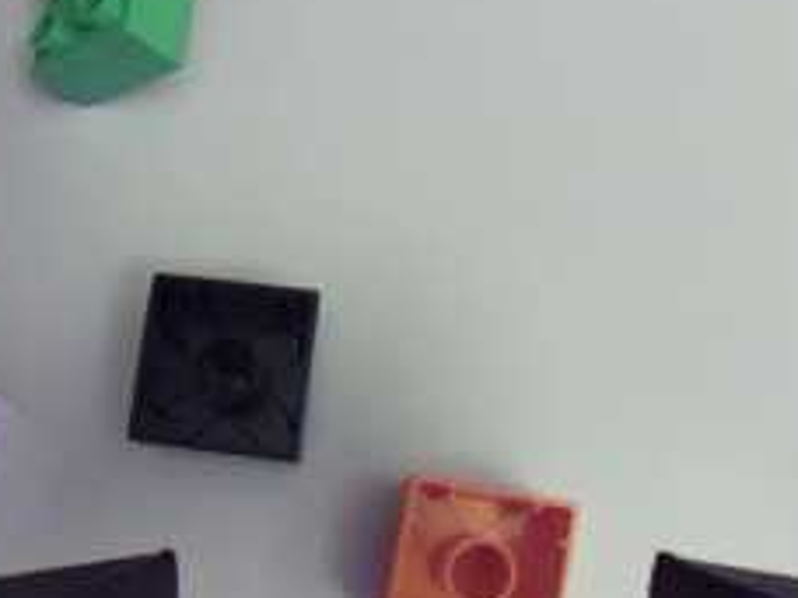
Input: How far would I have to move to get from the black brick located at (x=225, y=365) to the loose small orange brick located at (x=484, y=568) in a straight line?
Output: 6.1 cm
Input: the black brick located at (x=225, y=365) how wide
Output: 3.2 cm
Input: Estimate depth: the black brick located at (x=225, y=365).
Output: 14.3 cm
